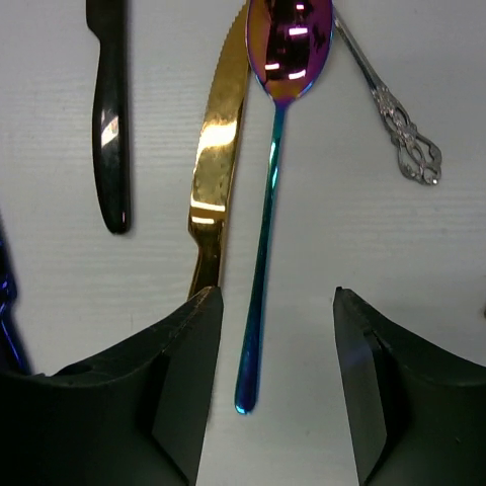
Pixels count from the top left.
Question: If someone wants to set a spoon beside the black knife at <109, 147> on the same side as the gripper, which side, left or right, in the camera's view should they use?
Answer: Right

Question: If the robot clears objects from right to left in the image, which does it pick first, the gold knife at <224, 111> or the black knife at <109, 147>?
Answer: The gold knife

